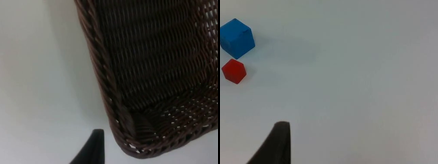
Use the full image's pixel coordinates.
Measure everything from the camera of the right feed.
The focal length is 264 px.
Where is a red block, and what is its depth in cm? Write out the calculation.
Position in the image: (233, 70)
Opposite edges: (226, 63), (242, 79)
Size in the image = sqrt((242 - 226)^2 + (79 - 63)^2) = 23 px
True size: about 4.1 cm
Depth = focal length * true size / size in the image = 264 * 4.1 / 23 = 47.1 cm
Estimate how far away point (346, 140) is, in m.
0.407
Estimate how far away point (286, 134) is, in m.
0.099
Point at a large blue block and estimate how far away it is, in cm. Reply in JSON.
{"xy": [235, 38], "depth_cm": 48.9}
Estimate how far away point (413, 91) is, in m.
0.460
